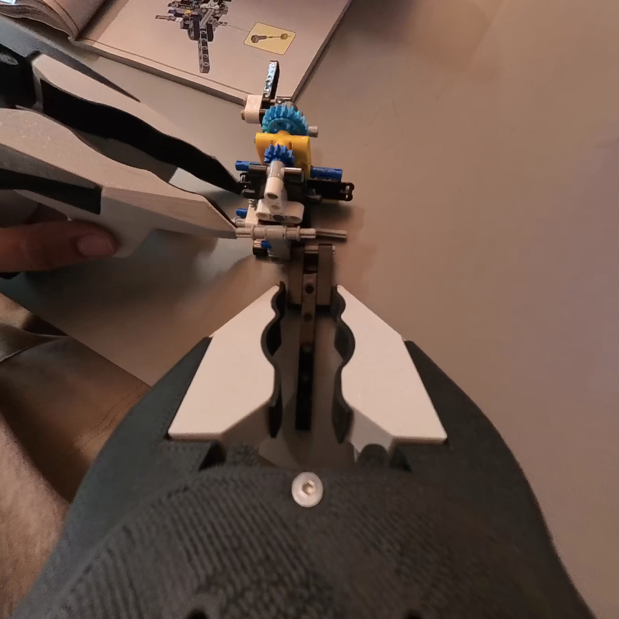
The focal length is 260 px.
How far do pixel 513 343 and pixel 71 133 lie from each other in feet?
0.76

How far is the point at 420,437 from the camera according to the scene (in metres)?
0.06

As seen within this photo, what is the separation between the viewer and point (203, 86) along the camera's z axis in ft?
0.63

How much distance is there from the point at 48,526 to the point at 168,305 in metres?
0.12

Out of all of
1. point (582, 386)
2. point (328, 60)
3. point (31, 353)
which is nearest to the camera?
point (582, 386)

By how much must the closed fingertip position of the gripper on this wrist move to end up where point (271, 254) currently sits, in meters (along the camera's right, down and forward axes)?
(-0.023, -0.019, 0.004)

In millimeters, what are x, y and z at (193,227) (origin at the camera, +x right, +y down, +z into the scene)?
(-60, -42, 134)

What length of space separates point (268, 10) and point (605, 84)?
0.24 m

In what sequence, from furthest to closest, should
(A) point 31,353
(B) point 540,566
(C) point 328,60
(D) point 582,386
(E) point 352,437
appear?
(C) point 328,60 → (A) point 31,353 → (D) point 582,386 → (E) point 352,437 → (B) point 540,566

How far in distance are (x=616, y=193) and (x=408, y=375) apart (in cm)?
19.4

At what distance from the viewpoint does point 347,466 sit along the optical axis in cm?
13.8

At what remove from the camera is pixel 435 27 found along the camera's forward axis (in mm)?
191

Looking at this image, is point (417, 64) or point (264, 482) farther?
point (417, 64)

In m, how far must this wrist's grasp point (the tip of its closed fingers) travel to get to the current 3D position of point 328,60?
0.17

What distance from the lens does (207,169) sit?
155 millimetres

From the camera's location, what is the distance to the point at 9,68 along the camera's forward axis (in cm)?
10.9

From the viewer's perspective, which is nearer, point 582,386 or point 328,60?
point 582,386

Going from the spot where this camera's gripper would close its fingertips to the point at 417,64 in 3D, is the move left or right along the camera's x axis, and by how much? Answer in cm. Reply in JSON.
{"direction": "right", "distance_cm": 7.7}

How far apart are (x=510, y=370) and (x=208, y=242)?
193 millimetres

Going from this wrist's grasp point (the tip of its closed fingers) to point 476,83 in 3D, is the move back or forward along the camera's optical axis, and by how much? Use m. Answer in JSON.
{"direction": "forward", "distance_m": 0.026}

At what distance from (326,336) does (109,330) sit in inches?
5.32

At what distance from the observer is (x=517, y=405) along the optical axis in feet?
0.45

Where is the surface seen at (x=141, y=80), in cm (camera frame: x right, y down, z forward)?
(-13.0, -17.7, 20.1)

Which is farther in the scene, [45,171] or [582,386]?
[582,386]

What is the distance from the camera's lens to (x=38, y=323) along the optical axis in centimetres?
17.1

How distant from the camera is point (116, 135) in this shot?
0.14 metres

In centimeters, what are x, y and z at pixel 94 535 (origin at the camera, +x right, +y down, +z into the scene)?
(-3.9, 4.1, 4.7)
